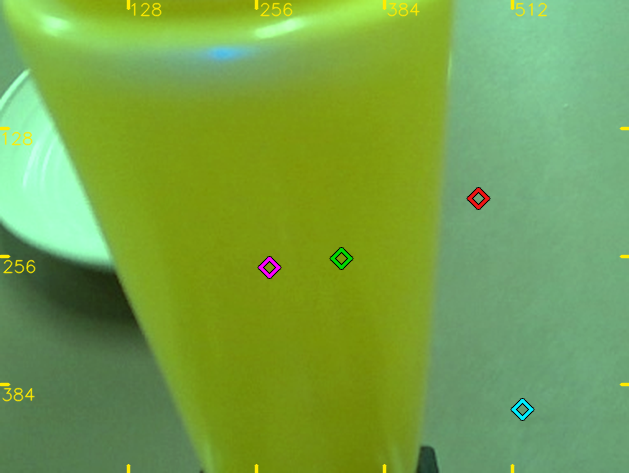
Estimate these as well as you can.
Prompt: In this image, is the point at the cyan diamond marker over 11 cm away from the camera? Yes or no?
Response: Yes.

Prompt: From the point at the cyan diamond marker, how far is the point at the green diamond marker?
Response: 13.1 cm.

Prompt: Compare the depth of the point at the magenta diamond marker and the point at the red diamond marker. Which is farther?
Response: The point at the red diamond marker.

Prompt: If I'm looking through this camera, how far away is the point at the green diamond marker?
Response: 6.8 cm.

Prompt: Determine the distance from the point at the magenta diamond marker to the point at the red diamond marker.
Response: 18.4 cm.

